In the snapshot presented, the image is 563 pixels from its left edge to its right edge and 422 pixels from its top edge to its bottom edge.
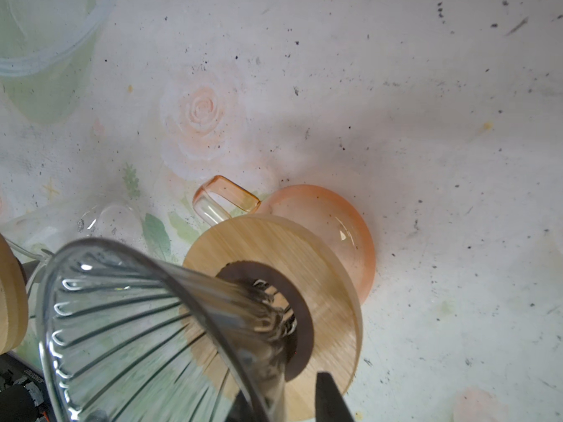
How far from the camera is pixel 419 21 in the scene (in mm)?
181

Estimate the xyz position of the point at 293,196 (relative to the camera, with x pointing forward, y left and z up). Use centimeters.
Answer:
(22.2, -0.9, 1.0)

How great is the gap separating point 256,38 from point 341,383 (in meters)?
0.227

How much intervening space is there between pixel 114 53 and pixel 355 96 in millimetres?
240

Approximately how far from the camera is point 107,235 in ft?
1.067

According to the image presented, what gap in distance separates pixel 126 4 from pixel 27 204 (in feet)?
0.915

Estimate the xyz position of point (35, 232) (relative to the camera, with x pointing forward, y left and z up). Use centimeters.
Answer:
(38.2, 32.8, -2.7)

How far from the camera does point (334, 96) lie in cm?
20.7

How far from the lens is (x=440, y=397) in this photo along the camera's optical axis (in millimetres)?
200

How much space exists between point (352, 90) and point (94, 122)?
0.273m

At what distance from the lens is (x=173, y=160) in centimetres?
27.3

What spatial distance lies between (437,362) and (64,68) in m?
0.444

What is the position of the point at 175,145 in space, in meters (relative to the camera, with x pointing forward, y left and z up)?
(0.270, 0.099, 0.056)

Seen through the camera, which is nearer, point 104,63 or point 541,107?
point 541,107

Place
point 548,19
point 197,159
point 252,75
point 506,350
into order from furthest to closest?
1. point 197,159
2. point 252,75
3. point 506,350
4. point 548,19

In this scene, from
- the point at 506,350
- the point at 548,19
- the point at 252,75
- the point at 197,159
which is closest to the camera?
the point at 548,19

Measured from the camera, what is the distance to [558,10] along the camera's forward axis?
155 mm

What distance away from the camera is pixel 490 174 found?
174 millimetres

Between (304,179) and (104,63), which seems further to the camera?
(104,63)

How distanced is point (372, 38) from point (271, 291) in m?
0.169

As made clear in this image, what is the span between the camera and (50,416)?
40.7 centimetres

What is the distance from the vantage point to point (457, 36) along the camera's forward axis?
17.4cm

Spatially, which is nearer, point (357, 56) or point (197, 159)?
point (357, 56)
